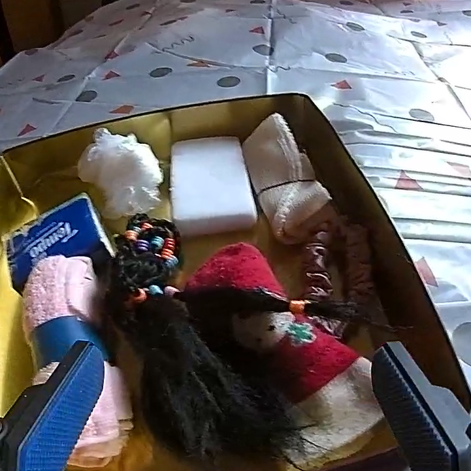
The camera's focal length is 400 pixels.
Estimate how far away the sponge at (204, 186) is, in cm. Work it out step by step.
Physical size ≈ 5.7 cm
Opposite edges: (170, 191), (249, 180)
Size in the image = √((249 - 170)² + (191 - 180)²) = 80 px
Depth = focal length · physical size / size in the image = 400 · 5.7 / 80 = 28.5 cm
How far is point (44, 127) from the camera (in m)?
0.415
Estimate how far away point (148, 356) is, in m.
0.184
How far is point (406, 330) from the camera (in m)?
0.197
